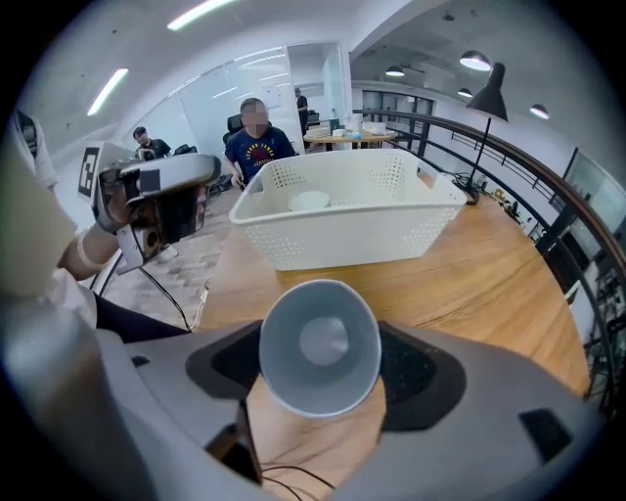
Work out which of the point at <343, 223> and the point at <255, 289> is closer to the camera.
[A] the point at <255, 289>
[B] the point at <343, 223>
[B] the point at <343, 223>
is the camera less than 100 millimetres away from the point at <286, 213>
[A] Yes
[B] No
[B] No
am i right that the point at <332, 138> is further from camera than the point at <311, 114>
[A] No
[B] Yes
[A] No
